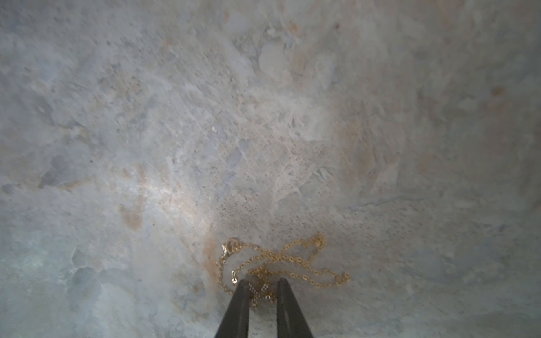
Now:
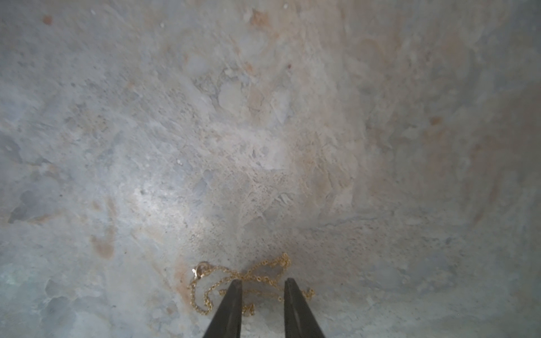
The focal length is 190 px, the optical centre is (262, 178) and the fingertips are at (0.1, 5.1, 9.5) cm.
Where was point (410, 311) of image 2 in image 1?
[453, 304]
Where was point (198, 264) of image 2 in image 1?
[228, 241]
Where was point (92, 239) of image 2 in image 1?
[120, 209]
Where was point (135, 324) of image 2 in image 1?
[159, 300]
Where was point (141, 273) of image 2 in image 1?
[169, 247]
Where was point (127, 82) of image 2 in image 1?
[164, 41]
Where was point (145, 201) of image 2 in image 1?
[177, 170]
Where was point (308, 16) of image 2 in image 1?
out of view
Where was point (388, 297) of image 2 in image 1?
[430, 287]
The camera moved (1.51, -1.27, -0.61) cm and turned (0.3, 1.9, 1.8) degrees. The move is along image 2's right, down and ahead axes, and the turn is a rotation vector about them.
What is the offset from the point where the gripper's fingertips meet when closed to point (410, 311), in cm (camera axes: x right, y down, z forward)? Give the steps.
In image 1: (453, 304)
Lens distortion: small
Corrected for the turn = (453, 304) rotated by (-0.3, -1.9, -1.8) degrees = (445, 296)
Shift in x = 445 − 410 = 35 px
Pixels from centre = 445 − 262 = 183 px
Depth = (focal length × move right − pixels from centre × move ahead) ÷ shift = (190 × 1.51 − 183 × (-0.61)) ÷ 35 = (286.9 − (-111.63)) ÷ 35 = 398.53 ÷ 35 = 11.4 cm
Right of the camera ≈ 9.0 cm
Down from the camera ≈ 7.4 cm
Offset = (right, down, depth) − fingertips = (9.0, 7.4, 11.4) − (0.1, 5.1, 9.5) = (8.9, 2.3, 1.9) cm
Between the fingers? no
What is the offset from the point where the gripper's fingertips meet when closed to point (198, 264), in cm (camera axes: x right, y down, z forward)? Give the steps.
In image 1: (228, 241)
Lens distortion: small
Corrected for the turn = (228, 241) rotated by (-0.3, -1.9, -1.8) degrees = (223, 244)
Shift in x = 223 − 198 = 25 px
Pixels from centre = 223 − 262 = -39 px
Depth = (focal length × move right − pixels from centre × move ahead) ÷ shift = (190 × 1.51 − (-39) × (-0.61)) ÷ 25 = (286.9 − 23.79) ÷ 25 = 263.11 ÷ 25 = 10.5 cm
Right of the camera ≈ -3.5 cm
Down from the camera ≈ 4.4 cm
Offset = (right, down, depth) − fingertips = (-3.5, 4.4, 10.5) − (0.1, 5.1, 9.5) = (-3.6, -0.7, 1.0) cm
Between the fingers? maybe
